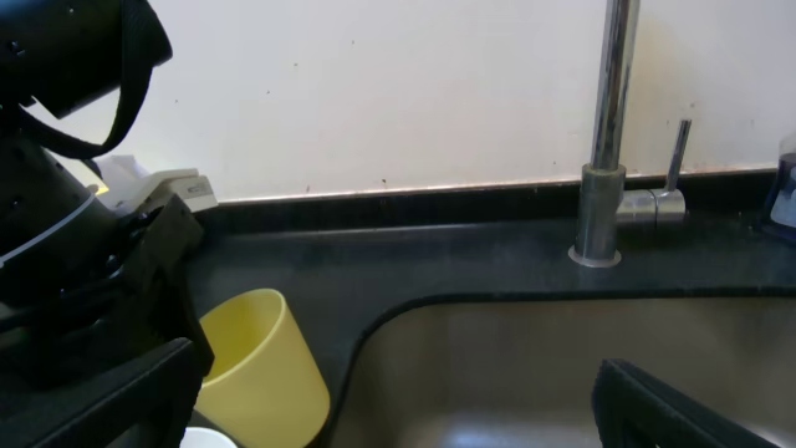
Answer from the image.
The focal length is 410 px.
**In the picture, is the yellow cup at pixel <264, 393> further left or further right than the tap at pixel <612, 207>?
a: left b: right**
a

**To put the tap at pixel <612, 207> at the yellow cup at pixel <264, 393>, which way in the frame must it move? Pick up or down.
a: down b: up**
a

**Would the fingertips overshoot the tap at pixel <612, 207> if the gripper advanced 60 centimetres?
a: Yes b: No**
a

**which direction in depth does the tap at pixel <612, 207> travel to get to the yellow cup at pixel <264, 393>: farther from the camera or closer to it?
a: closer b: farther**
a

